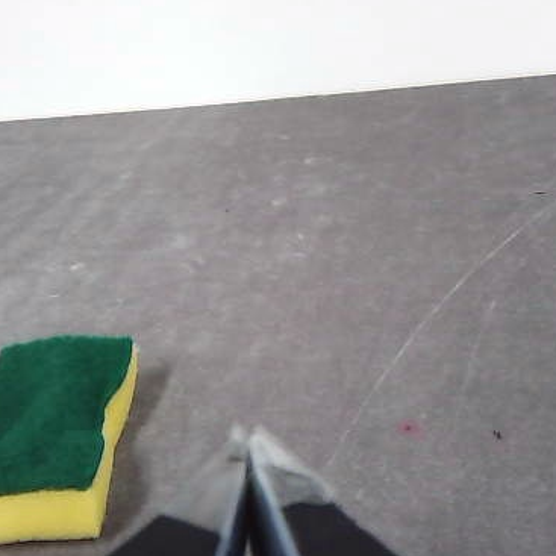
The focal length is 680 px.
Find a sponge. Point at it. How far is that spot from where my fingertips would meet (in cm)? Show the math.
Where the fingertips would meet: pixel (249, 451), depth ~ 13.4 cm
Sponge: pixel (34, 484), depth ~ 26.1 cm
Ahead = object depth - fingertip depth = 26.1 - 13.4 = 12.7 cm
Right of the fingertips ~ -8.2 cm
Down from the fingertips ~ 3.7 cm
Total distance = sqrt(ahead**2 + right**2 + down**2) = sqrt(12.7**2 + (-8.2)**2 + 3.7**2) = 15.6 cm
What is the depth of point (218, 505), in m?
0.099
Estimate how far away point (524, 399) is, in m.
0.309
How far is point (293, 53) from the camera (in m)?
0.736
